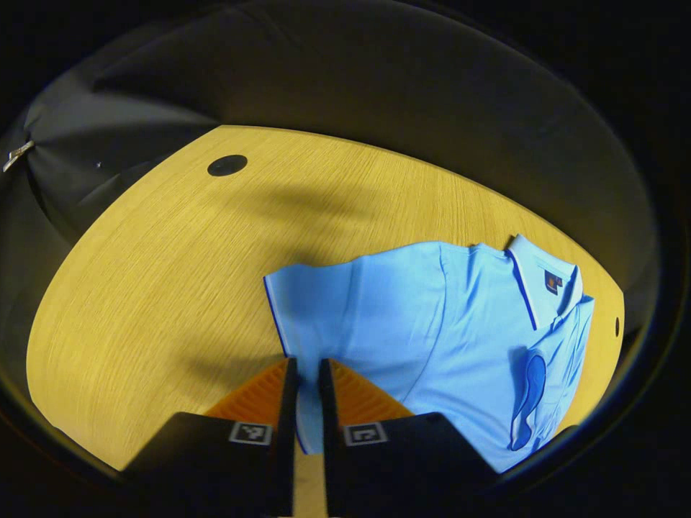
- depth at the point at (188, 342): 14 centimeters
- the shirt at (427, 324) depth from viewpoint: 17 centimeters
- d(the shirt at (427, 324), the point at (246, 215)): 20 centimeters
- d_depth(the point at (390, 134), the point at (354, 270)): 6 centimeters
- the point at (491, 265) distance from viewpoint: 21 centimeters
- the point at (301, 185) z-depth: 23 centimeters
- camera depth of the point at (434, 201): 24 centimeters
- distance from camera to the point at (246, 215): 20 centimeters
